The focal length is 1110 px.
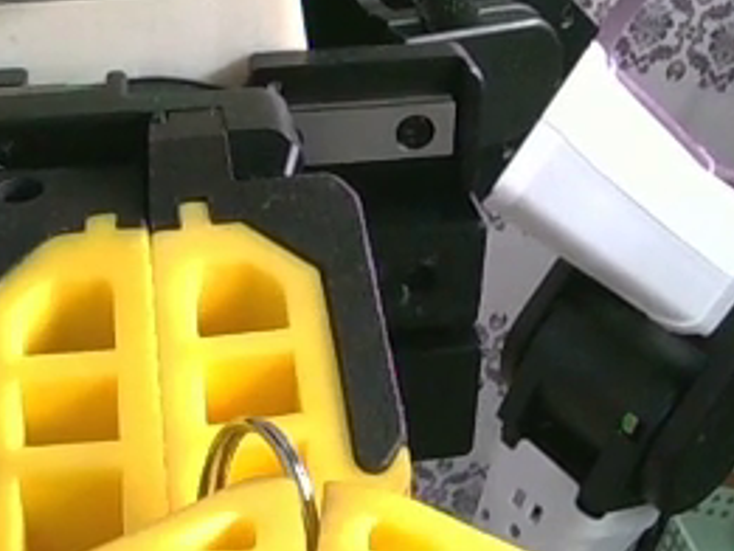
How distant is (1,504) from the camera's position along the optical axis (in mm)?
113

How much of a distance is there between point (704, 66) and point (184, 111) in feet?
2.214

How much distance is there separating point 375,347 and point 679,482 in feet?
1.152

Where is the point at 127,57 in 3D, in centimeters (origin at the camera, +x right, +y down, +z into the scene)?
(-3.8, -3.5, 17.2)

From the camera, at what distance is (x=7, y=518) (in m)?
0.113

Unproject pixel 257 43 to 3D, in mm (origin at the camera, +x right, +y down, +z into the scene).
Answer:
(-18, -37, 175)

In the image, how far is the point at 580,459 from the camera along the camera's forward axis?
47.5 cm

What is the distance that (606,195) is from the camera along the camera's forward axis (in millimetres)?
348

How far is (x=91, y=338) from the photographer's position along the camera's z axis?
13.4cm

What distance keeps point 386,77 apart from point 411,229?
0.024 meters

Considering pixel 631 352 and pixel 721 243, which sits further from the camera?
pixel 631 352

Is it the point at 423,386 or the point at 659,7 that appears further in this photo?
the point at 659,7

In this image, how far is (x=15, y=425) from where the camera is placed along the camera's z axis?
120 millimetres

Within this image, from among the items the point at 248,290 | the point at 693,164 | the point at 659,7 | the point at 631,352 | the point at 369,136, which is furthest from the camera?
the point at 659,7

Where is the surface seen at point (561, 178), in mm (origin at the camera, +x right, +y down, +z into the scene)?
(57, -29, 329)

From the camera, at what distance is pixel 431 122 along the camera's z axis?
0.569 feet

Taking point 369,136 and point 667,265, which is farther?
point 667,265

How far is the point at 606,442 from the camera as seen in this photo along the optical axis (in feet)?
1.511

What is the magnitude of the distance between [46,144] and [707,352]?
0.344 m

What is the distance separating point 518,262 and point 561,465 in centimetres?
35.8

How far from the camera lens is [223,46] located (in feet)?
0.569

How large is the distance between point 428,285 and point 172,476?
72 millimetres

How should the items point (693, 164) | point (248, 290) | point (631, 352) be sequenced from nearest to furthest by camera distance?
point (248, 290), point (693, 164), point (631, 352)
